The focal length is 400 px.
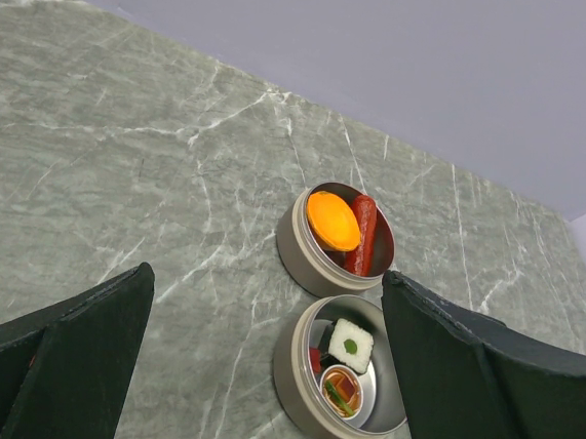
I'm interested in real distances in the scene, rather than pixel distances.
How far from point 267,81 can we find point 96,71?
0.728 feet

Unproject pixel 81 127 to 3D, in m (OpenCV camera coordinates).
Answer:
(-0.192, -0.083, 0.359)

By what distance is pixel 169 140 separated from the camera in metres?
0.405

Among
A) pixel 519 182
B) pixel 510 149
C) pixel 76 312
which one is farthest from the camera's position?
pixel 519 182

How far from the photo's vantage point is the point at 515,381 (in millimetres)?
64

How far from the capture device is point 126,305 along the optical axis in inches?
4.88

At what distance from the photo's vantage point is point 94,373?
0.103 meters

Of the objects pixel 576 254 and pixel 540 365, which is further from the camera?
pixel 576 254

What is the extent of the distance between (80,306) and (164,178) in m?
0.291

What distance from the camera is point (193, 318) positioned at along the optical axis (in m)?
0.320

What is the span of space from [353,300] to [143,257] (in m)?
0.182

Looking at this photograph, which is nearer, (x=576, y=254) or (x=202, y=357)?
(x=202, y=357)

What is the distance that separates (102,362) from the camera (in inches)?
4.22

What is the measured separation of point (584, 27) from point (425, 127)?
0.735ft

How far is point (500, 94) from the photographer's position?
0.600 metres

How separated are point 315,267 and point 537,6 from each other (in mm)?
428

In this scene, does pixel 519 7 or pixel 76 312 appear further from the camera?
pixel 519 7

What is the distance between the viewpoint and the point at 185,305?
322 mm

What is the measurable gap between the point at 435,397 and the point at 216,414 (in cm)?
23.6

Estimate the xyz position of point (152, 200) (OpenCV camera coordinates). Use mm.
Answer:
(-127, -17, 358)

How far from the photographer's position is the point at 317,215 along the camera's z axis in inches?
14.59

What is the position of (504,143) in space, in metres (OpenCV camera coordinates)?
(0.353, -0.128, 0.681)

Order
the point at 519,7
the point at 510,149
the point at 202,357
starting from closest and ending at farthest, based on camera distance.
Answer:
the point at 202,357 → the point at 519,7 → the point at 510,149
